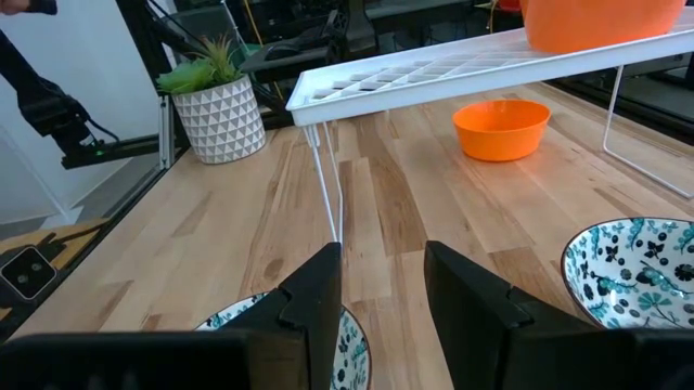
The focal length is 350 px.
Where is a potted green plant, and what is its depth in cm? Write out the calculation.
Location: (208, 87)
Opposite edges: (193, 61), (242, 157)
Span in the image = √((242 - 193)² + (157 - 61)²) = 108 px
Actual span ≈ 17.8 cm
Depth = focal length × actual span / span in the image = 350 × 17.8 / 108 = 57.7 cm
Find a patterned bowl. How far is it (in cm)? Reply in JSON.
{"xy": [627, 259], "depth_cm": 23.3}
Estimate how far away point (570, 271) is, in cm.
21.2
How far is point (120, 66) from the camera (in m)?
2.73
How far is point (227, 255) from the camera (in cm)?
37.9
